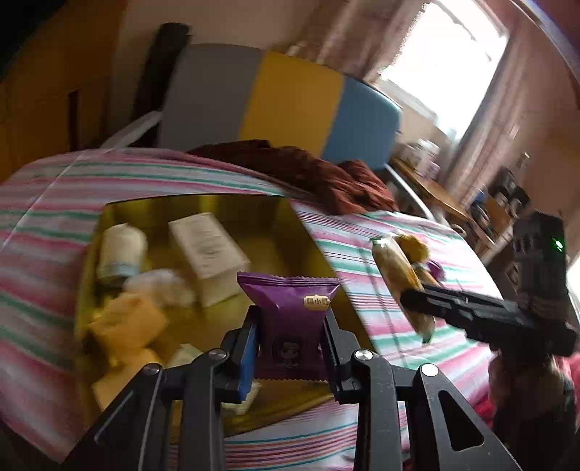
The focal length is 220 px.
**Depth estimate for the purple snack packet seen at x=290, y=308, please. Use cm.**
10.3 cm.

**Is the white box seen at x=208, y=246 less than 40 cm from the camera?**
Yes.

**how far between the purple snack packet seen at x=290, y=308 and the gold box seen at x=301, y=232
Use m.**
0.212 m.

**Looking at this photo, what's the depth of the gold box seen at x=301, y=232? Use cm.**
30.7 cm.

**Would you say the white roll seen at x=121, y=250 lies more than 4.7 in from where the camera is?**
Yes.

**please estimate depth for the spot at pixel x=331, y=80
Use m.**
0.758 m.

